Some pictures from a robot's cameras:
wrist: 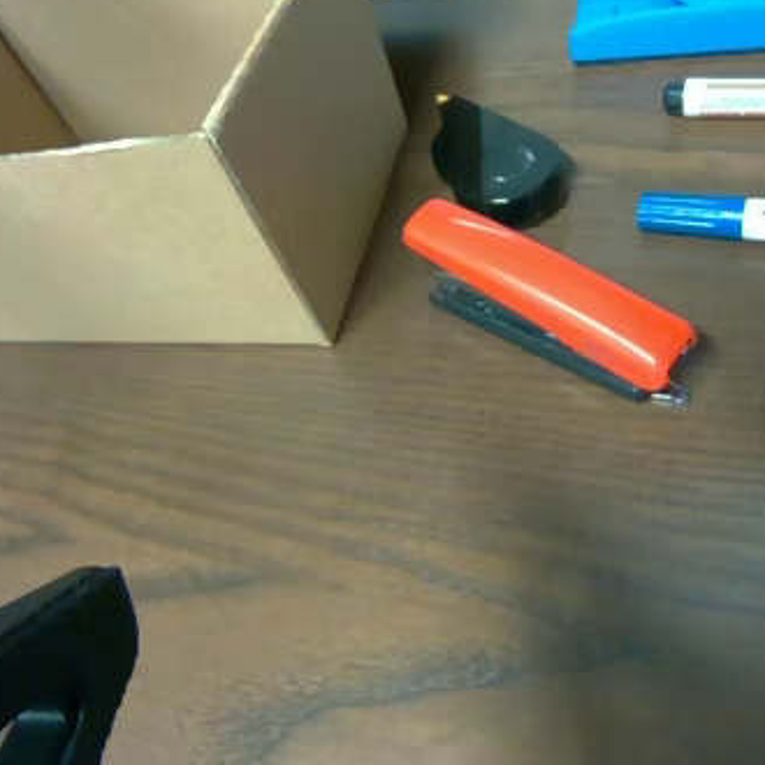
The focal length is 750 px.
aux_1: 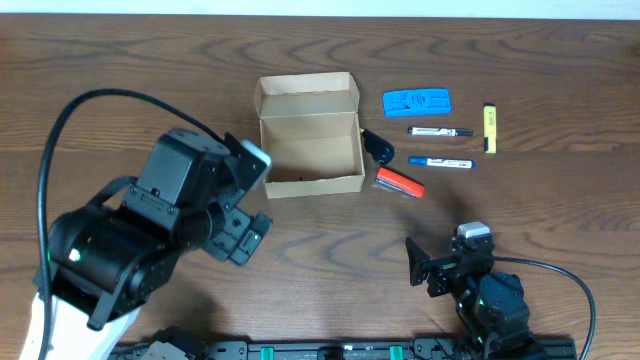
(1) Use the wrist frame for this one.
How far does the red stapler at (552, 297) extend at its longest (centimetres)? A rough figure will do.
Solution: roughly 10 centimeters
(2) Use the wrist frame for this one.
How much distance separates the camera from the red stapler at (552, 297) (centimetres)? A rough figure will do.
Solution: roughly 23 centimeters
